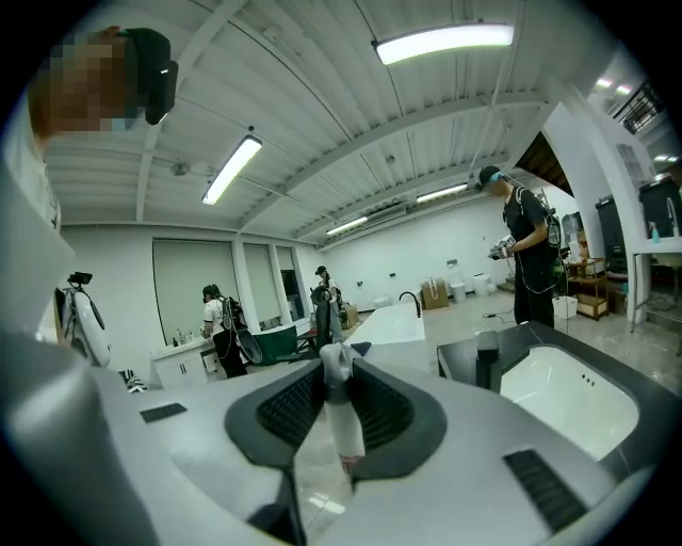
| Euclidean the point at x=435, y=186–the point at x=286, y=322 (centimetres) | 469.4 |
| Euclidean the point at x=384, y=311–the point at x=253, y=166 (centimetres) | 273.5 |
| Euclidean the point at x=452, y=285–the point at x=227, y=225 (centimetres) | 515.5 |
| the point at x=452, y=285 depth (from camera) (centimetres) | 353.6 |
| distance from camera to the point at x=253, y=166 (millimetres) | 1693 |
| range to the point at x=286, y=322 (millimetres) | 3739 |
